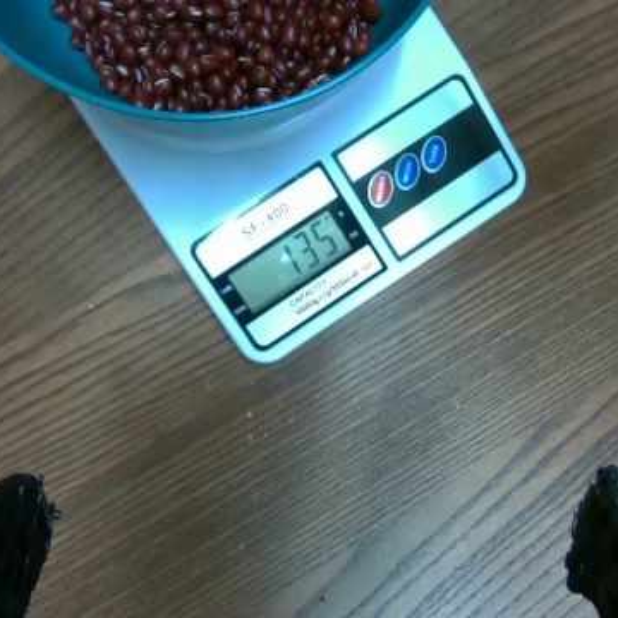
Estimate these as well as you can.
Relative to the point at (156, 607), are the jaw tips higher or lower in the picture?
higher

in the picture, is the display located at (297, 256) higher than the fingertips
yes

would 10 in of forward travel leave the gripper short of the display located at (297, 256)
no

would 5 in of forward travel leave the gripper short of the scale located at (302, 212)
yes

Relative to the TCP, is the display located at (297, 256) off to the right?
no

